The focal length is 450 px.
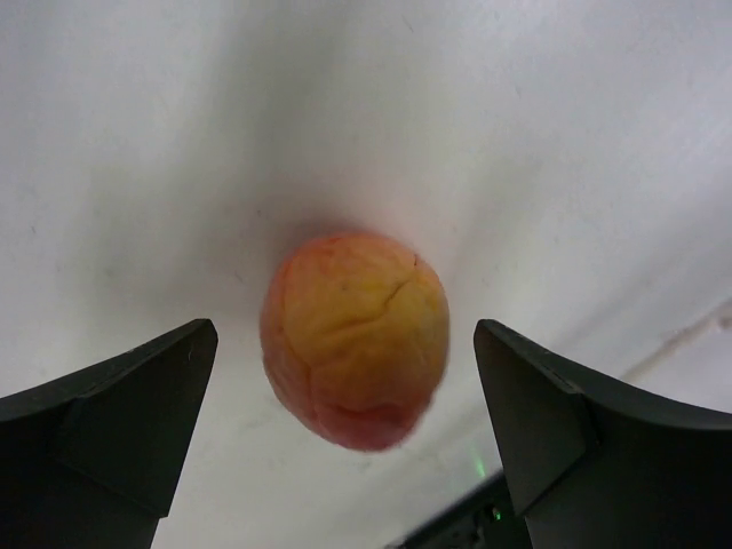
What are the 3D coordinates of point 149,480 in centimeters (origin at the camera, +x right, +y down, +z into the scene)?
(-5.0, 4.8, 10.7)

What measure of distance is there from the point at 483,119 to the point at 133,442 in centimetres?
13.5

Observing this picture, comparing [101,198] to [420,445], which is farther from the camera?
[420,445]

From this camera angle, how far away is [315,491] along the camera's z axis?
286mm

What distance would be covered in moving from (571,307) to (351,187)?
0.12m

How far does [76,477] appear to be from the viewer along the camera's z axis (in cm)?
8.0

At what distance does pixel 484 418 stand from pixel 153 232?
203mm

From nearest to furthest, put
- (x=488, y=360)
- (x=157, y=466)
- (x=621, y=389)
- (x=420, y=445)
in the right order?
(x=621, y=389)
(x=157, y=466)
(x=488, y=360)
(x=420, y=445)

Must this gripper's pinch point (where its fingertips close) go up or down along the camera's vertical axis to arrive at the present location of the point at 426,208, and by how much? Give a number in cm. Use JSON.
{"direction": "up", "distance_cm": 4.3}

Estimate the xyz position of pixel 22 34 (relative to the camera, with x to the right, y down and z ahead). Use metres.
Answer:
(-0.085, -0.063, 0.113)

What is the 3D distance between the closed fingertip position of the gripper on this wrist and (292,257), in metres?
0.03

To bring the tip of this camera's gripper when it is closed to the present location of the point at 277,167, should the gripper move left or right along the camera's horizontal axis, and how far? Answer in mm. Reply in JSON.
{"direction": "left", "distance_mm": 21}

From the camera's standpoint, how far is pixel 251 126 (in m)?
0.14

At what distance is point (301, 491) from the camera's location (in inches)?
11.15

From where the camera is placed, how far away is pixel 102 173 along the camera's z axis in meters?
0.14

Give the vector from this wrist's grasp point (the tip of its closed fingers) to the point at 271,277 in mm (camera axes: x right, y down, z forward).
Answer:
(-28, -18, 23)

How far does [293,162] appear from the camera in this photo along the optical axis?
145 millimetres

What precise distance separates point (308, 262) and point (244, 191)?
0.109 feet

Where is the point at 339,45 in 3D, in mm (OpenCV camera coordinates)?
(-5, -66, 125)

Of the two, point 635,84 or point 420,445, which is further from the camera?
point 420,445

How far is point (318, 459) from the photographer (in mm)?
261

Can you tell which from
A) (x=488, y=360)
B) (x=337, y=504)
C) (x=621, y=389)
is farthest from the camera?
(x=337, y=504)

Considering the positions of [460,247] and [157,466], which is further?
[460,247]

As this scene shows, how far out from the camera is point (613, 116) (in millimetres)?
150

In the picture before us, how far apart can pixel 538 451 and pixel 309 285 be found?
0.247 feet

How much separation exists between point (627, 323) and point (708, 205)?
0.07 meters

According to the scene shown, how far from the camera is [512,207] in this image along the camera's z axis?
168 mm
